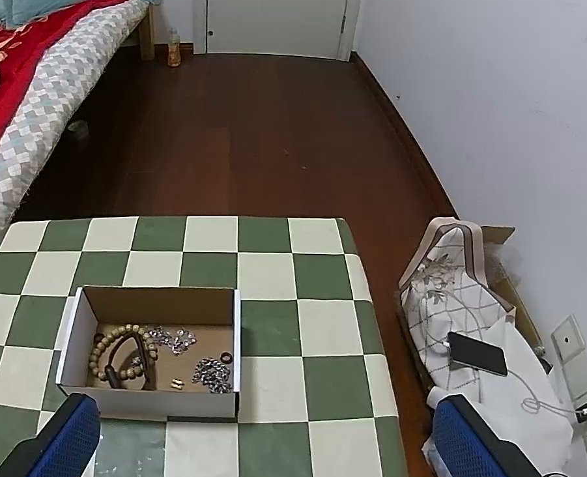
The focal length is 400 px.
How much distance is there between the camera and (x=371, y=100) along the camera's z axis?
201.0cm

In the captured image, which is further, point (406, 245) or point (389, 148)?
point (389, 148)

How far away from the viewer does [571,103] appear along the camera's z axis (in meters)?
0.735

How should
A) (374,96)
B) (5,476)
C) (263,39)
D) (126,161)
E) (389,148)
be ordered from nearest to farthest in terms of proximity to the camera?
(5,476), (126,161), (389,148), (374,96), (263,39)

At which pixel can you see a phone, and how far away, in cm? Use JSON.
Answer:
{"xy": [477, 353], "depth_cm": 76.7}

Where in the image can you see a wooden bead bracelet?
[103,348]

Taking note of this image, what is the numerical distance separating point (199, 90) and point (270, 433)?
5.882 ft

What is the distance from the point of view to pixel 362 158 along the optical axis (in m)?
1.589

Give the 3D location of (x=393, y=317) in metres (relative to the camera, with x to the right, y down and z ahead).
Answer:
(0.280, 0.213, 1.075)

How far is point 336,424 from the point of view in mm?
403

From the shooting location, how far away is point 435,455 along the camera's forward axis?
0.762 meters

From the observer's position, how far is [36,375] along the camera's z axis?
0.384 metres

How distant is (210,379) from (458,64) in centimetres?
128.2

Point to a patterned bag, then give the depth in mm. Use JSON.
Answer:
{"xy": [458, 303], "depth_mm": 868}

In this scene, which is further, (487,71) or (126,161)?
(126,161)

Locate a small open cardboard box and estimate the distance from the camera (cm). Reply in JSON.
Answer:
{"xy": [152, 407], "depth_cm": 36.0}

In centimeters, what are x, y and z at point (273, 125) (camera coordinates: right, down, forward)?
(-7.9, -48.6, 168.0)

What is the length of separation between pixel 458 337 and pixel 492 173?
0.550 metres

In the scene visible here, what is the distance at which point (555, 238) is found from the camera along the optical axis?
813 mm

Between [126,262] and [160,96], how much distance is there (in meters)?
1.504

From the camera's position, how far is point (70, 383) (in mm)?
344
